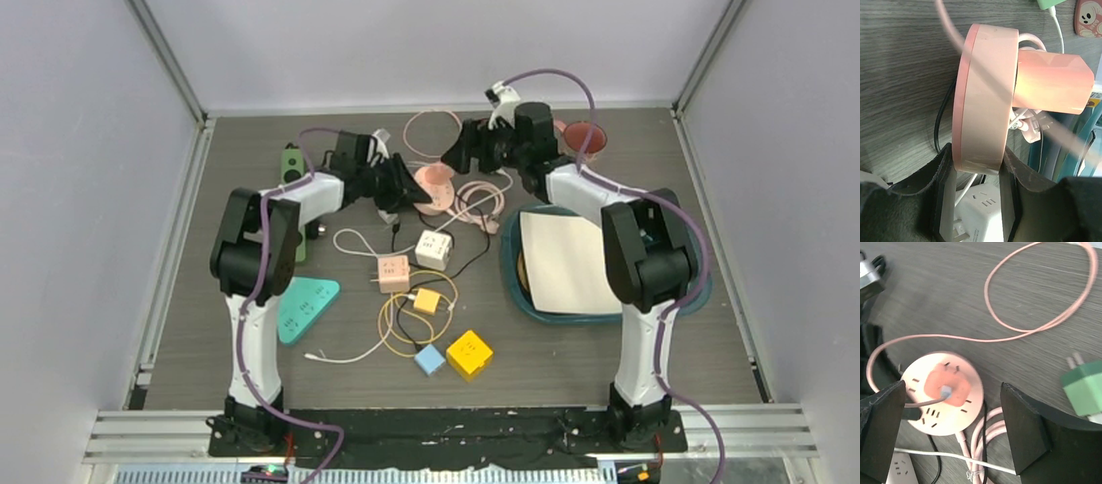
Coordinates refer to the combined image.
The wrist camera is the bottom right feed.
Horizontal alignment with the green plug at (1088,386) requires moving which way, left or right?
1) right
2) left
1)
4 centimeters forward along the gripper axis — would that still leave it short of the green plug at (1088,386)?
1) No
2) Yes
1)
